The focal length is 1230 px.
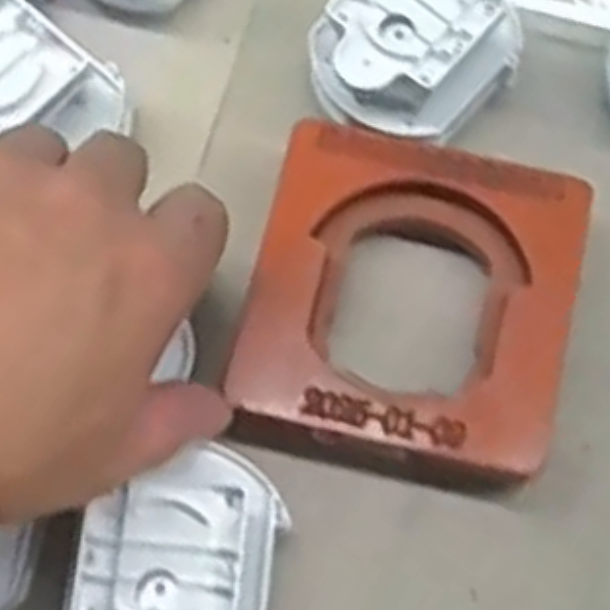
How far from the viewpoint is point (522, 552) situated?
15.21 inches

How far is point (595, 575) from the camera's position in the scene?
1.254 feet

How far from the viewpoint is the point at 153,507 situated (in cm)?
34.5

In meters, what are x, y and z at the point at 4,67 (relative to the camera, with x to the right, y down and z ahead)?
(-0.093, -0.074, 0.388)

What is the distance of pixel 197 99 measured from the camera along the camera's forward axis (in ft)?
1.436

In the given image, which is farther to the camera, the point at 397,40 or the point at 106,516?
the point at 397,40

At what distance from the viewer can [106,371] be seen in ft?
0.952

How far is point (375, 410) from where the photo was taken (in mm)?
373

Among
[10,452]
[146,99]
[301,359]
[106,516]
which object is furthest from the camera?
[146,99]

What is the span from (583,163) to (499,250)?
64mm

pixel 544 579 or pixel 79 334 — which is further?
pixel 544 579

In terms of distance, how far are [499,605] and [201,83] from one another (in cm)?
20.6

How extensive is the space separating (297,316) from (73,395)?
11.0 centimetres

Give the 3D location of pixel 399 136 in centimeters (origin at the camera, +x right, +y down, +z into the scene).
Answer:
(3.1, -5.6, 40.6)

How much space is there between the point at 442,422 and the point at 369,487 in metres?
0.037

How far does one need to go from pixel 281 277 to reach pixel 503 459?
0.088 meters

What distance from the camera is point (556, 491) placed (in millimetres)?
392

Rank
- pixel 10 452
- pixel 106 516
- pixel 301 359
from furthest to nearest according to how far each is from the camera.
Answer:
pixel 301 359
pixel 106 516
pixel 10 452

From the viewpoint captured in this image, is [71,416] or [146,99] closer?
[71,416]

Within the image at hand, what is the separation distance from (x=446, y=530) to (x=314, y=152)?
12.8cm

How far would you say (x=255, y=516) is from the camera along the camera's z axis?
36.2 cm

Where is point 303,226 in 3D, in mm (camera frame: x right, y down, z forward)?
(-1, -25, 390)

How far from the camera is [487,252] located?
0.397m
